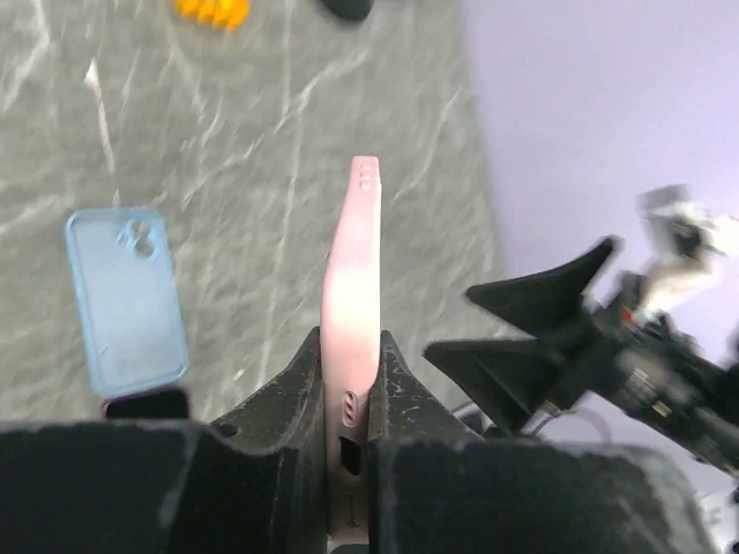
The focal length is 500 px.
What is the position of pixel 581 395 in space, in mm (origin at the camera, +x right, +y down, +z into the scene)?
(132, 74, 306)

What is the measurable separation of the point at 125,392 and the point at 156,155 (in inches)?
8.41

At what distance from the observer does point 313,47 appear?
2.010ft

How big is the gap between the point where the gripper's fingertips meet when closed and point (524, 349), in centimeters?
17.7

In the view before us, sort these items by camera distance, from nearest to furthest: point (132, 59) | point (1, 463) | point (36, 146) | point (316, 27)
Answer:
point (1, 463), point (36, 146), point (132, 59), point (316, 27)

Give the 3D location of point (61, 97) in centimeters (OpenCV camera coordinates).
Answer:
(-25.4, -14.8, 41.4)

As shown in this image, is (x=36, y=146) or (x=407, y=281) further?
(x=407, y=281)

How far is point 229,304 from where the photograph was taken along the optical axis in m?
0.492

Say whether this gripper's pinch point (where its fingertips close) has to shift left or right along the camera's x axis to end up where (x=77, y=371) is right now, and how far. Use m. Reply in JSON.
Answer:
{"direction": "left", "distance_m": 0.227}

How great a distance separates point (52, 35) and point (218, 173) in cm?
17.2

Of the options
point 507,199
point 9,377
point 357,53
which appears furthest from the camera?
point 507,199

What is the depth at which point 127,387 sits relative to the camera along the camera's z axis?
16.37 inches

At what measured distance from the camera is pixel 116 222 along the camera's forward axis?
427 millimetres

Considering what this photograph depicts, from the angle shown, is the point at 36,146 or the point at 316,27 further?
the point at 316,27

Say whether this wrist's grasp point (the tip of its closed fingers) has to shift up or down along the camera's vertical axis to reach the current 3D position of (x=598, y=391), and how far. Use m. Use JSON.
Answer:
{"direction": "down", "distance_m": 0.054}

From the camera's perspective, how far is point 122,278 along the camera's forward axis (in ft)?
1.391

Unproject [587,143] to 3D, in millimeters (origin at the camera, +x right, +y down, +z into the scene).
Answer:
(335, -205, 759)

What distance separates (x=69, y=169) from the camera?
0.411m

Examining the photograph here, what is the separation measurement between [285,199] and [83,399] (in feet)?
0.910

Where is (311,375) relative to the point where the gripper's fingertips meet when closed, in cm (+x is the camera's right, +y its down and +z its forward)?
(-0.9, 0.2, -4.5)

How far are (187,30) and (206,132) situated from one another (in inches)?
4.09

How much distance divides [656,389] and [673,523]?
315mm

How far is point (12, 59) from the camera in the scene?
393 millimetres

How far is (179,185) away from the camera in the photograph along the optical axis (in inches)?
18.63

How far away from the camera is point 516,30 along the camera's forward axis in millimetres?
817

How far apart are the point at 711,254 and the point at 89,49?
49.6 centimetres

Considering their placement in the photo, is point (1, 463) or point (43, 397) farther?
point (43, 397)
